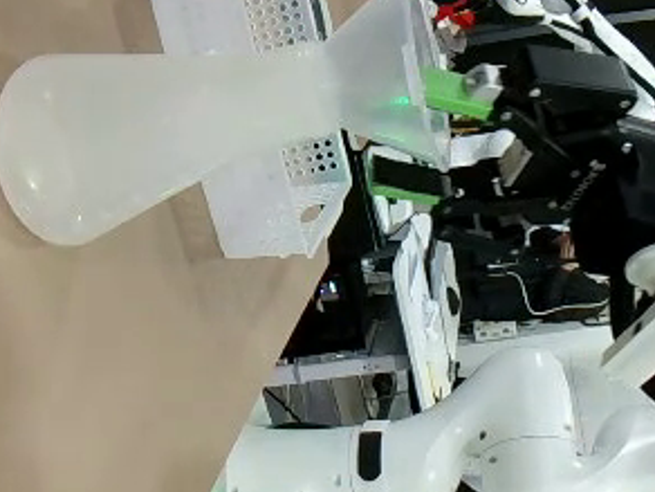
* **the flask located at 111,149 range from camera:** 15.1 inches
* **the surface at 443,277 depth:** 105.7 inches
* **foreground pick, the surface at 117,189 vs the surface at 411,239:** the surface at 117,189
